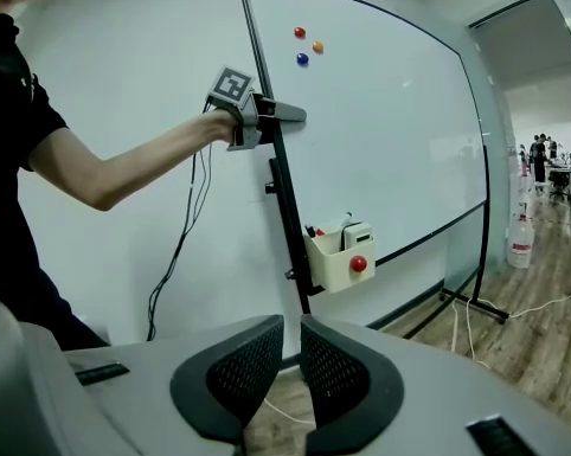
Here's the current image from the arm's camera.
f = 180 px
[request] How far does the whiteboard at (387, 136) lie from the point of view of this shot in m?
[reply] 0.453 metres
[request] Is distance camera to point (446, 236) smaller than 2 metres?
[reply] yes
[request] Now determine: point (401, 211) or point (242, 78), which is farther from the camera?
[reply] point (401, 211)
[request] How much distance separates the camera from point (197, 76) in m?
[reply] 0.631 metres
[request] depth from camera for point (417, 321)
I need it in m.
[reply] 1.049 metres
